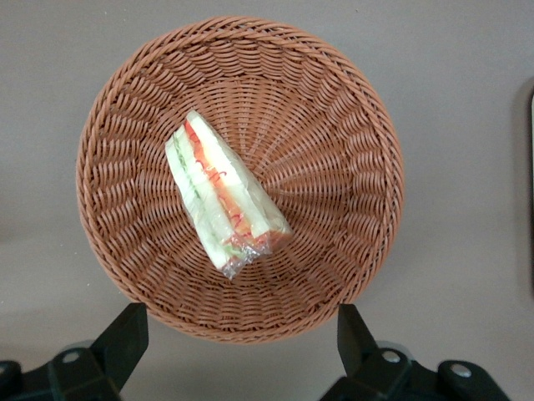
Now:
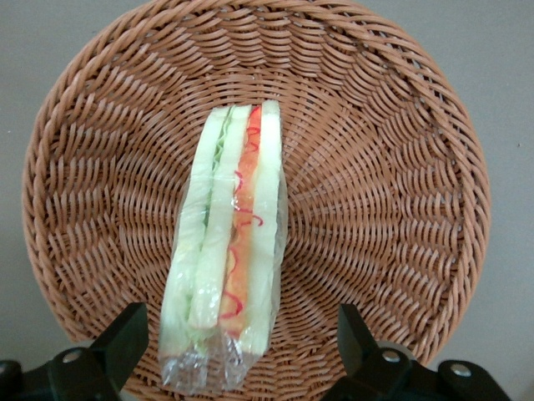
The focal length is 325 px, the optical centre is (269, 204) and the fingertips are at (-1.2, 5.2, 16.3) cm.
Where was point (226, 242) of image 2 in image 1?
[215, 195]
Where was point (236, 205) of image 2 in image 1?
[207, 176]
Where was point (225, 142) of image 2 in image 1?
[182, 152]
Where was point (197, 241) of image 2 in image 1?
[199, 207]
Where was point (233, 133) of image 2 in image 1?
[182, 145]
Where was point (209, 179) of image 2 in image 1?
[185, 176]
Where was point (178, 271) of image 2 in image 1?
[200, 227]
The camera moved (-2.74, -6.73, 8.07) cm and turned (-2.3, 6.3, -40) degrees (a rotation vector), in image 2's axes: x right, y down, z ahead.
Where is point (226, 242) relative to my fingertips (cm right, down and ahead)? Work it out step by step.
Same point in image 1: (215, 195)
Lens distortion: small
With the camera's turn undone = (215, 195) rotated by (2.3, -6.3, 40) degrees = (204, 137)
Shift in y = 137 - 242 = -105 px
Pixels from centre = 137 - 204 = -67 px
Depth = (focal length · move down - pixels from centre · move ahead) / shift = (325 · (-6.73) - (-67) · 8.07) / (-105) = (-2187.25 - (-540.69)) / (-105) = -1646.56 / (-105) = 15.7 cm
Right of the camera = (x - centre x) · depth / focal length = (226 - 269) · 15.7 / 325 = -2.1 cm
Down from the camera = (y - centre y) · depth / focal length = (242 - 204) · 15.7 / 325 = 1.8 cm
From the fingertips = (right, down, depth) - fingertips = (-2.1, 1.8, 15.7) - (-1.2, 5.2, 16.3) = (-0.9, -3.4, -0.6) cm
If I closed now, would that point be between the fingertips? no
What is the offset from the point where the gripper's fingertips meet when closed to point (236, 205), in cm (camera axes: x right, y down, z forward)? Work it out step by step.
Same point in image 1: (207, 176)
Lens distortion: small
With the camera's turn undone = (207, 176) rotated by (2.3, -6.3, 40) degrees = (210, 117)
Shift in y = 117 - 205 = -88 px
Pixels from centre = 117 - 204 = -87 px
Depth = (focal length · move down - pixels from centre · move ahead) / shift = (325 · (-6.73) - (-87) · 8.07) / (-88) = (-2187.25 - (-702.09)) / (-88) = -1485.16 / (-88) = 16.9 cm
Right of the camera = (x - centre x) · depth / focal length = (236 - 269) · 16.9 / 325 = -1.7 cm
Down from the camera = (y - centre y) · depth / focal length = (205 - 204) · 16.9 / 325 = 0.1 cm
From the fingertips = (right, down, depth) - fingertips = (-1.7, 0.1, 16.9) - (-1.2, 5.2, 16.3) = (-0.5, -5.1, 0.6) cm
If I closed now, would that point be between the fingertips? no
